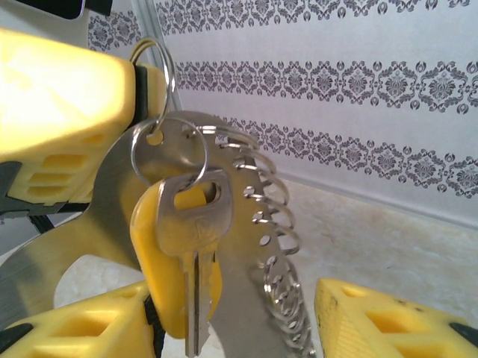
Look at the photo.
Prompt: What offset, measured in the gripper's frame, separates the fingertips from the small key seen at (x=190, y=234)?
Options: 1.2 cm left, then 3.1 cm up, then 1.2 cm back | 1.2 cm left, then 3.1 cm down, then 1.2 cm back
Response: 1.2 cm left, then 3.1 cm up, then 1.2 cm back

